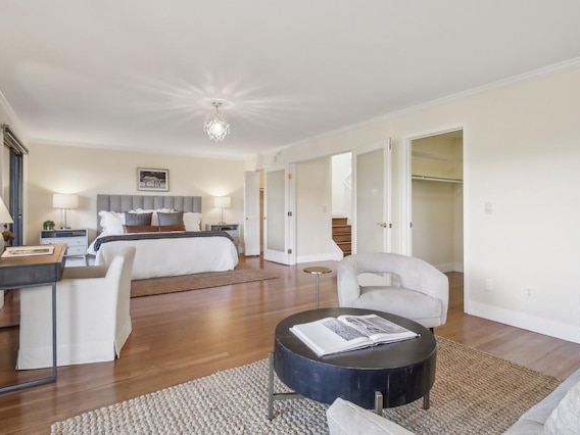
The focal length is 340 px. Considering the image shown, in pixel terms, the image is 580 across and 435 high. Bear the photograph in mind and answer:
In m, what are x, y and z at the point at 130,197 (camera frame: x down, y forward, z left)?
(-0.39, 6.86, 3.17)

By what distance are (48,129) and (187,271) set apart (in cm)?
308

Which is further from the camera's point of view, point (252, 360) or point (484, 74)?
point (484, 74)

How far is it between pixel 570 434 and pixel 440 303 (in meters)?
2.04

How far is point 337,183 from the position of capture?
28.6ft

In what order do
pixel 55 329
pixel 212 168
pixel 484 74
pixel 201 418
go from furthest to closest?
pixel 212 168
pixel 484 74
pixel 55 329
pixel 201 418

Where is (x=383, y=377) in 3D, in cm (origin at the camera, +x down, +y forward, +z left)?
(65, 140, -38)

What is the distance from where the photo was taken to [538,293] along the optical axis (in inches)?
122

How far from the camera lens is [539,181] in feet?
10.1

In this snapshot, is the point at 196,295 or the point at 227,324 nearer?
the point at 227,324

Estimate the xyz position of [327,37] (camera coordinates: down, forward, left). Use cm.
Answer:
(-130, 248, -27)

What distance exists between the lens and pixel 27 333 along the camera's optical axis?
7.65 ft

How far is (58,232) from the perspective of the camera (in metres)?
5.88

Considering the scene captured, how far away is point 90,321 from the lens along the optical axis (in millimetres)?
2442

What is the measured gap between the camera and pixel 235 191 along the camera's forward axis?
26.7ft

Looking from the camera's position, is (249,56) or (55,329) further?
(249,56)

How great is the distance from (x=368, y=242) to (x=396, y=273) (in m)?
1.73

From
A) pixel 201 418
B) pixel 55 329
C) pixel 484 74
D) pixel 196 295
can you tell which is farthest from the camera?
pixel 196 295

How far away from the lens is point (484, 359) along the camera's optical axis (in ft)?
8.11

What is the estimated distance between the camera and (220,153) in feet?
25.0

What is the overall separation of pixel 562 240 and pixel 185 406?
10.5 feet

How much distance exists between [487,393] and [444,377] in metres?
0.25

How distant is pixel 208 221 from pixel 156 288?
10.9ft
